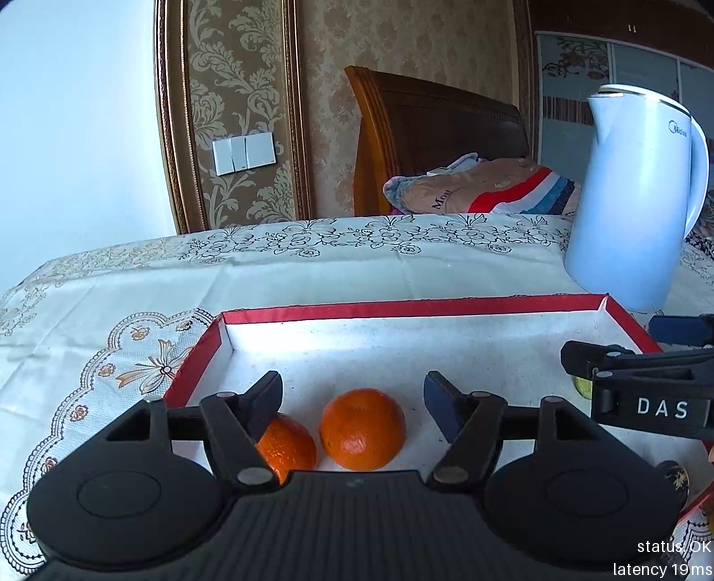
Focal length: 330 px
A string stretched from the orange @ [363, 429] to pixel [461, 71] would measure 191.2cm.
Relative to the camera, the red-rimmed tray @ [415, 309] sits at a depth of 23.3cm.
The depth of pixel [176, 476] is 5.4cm.
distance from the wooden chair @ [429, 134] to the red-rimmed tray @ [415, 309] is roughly 119.8cm
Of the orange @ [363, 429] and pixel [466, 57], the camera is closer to the orange @ [363, 429].
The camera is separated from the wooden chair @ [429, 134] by 120.2cm.
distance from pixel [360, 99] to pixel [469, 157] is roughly 68.1cm
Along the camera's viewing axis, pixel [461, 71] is 144.3cm out.
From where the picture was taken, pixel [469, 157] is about 140.8cm away.
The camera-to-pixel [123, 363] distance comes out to 23.0cm.
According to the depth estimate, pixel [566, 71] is 226.8cm from the camera.
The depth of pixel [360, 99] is 96.7cm.
